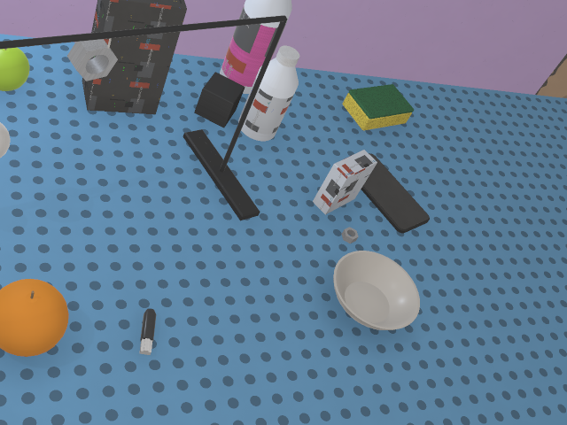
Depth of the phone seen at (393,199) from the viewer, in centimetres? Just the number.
109.2
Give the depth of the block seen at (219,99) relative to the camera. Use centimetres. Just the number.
104.4
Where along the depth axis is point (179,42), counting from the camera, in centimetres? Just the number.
154.4
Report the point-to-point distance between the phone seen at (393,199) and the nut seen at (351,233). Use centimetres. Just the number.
11.2
